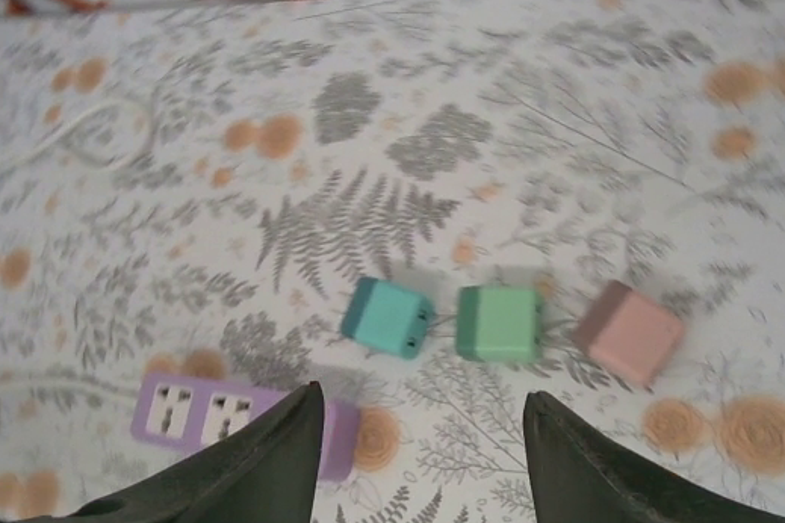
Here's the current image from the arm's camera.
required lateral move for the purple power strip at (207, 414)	left
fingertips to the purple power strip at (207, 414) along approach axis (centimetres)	12
